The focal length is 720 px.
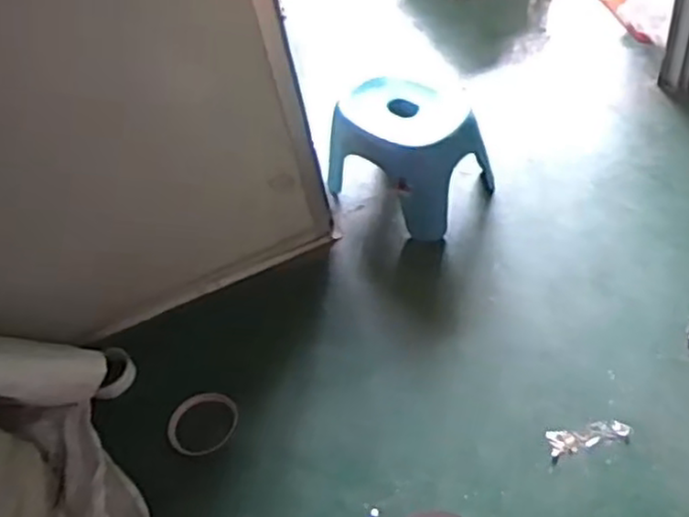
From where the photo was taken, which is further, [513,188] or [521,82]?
[521,82]

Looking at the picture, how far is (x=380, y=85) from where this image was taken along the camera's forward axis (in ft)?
4.297

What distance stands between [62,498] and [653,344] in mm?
953

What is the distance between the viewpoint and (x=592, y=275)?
48.08 inches

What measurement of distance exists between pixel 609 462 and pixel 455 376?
26.6 centimetres

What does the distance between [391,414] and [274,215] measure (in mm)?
399

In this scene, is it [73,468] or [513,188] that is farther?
[513,188]

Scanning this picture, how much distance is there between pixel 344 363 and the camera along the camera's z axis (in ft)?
3.796

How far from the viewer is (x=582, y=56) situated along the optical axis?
5.365 ft

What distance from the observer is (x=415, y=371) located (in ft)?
3.745

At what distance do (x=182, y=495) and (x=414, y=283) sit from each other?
0.501 metres

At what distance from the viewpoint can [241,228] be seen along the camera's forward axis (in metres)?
1.263

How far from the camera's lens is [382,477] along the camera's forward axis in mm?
1069

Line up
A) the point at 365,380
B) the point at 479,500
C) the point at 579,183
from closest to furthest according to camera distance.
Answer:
the point at 479,500 → the point at 365,380 → the point at 579,183

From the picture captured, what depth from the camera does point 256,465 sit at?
3.657 feet

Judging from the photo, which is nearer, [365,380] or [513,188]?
[365,380]

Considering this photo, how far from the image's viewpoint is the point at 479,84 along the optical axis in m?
1.616

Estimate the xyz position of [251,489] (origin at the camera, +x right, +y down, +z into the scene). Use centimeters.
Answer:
(-13.9, 34.9, 109.8)

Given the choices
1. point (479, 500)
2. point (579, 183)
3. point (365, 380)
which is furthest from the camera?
point (579, 183)

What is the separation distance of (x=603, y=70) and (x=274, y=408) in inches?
41.55

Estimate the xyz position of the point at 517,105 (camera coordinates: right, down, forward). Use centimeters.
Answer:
(37.6, -33.1, 153.7)

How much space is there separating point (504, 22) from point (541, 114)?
411mm

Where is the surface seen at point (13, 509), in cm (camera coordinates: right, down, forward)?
(-45.7, 35.0, 104.5)
